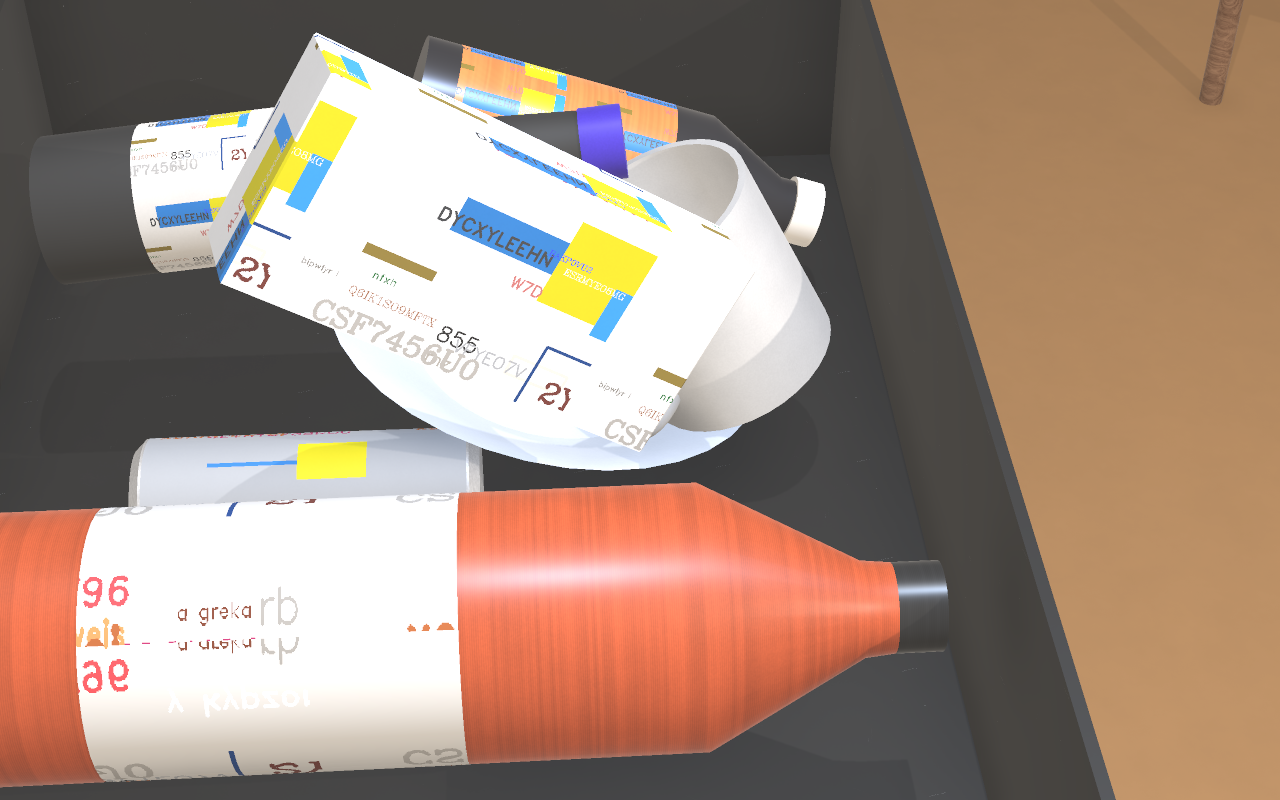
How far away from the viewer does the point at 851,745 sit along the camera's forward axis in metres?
0.725

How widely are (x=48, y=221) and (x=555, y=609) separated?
0.968 ft

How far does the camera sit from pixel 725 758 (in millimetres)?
720

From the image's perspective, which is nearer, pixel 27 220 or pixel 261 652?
pixel 261 652

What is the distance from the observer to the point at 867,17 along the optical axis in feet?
2.958

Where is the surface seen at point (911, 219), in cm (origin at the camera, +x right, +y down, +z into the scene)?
(11.0, -7.3, 81.0)

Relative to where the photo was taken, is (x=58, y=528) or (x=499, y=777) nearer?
(x=58, y=528)

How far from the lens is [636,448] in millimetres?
728

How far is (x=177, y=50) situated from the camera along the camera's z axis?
0.968m

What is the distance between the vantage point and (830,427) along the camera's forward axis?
0.862 m

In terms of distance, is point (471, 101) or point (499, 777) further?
point (471, 101)

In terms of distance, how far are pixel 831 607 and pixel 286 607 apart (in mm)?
170

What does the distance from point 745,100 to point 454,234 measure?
372 millimetres

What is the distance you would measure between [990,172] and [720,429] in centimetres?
164.3

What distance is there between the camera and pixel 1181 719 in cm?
171.6

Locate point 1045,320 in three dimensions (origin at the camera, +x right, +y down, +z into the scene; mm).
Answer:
(438, -86, 2150)

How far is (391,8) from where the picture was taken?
961mm
